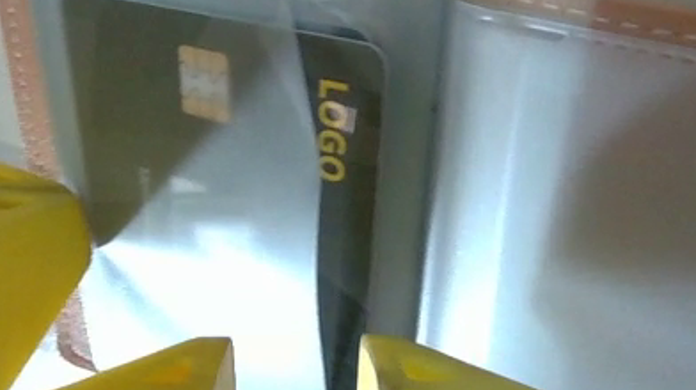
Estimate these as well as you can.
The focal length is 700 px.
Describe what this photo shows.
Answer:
A dark card with a gold chip and the word LOGO in yellow sits in a clear plastic sleeve, with strong glare across it. Another clear sleeve is to its right, and brown stitched edging shows around the sleeves. Yellow gripper fingers show at the left and bottom edges.
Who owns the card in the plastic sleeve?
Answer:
I can't tell from the photo who owns the card.
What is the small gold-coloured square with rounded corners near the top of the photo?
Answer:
It is the contact chip on a card.
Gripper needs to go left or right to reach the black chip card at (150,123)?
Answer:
Left.
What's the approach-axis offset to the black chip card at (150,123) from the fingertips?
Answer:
2.9 cm.
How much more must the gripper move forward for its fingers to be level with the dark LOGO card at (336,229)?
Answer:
1.3 cm.
